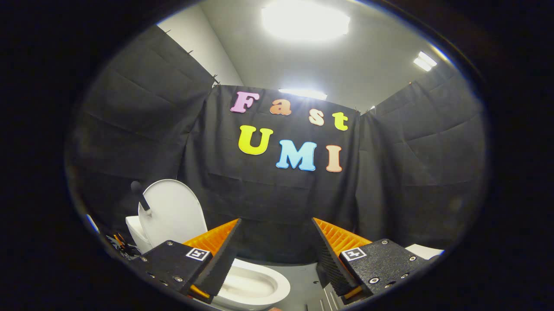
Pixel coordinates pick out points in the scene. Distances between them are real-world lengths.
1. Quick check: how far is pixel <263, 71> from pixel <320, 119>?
roughly 210.3 cm
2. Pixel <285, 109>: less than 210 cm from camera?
yes
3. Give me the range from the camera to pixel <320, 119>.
roughly 144.9 cm
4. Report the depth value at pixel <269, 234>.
roughly 105.6 cm
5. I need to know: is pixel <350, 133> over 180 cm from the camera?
no
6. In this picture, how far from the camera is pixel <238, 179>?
roughly 118.0 cm
